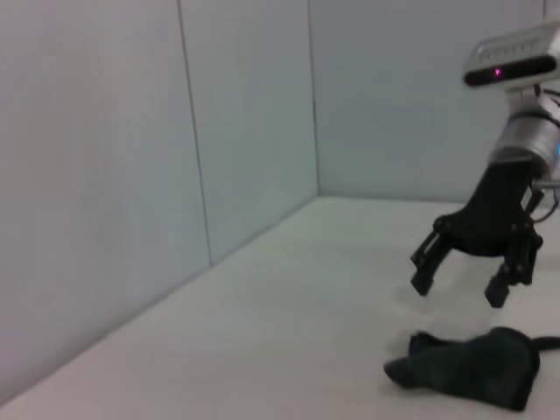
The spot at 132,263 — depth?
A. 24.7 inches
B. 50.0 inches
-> A
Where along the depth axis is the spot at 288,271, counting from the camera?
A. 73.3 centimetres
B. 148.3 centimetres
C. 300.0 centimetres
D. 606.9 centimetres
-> A
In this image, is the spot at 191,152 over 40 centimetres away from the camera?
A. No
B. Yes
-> B
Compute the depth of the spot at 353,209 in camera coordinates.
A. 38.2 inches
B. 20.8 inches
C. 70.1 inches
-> A
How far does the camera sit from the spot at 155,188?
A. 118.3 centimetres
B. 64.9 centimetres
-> B
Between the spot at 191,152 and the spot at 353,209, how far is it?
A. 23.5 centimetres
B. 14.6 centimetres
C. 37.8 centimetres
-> C
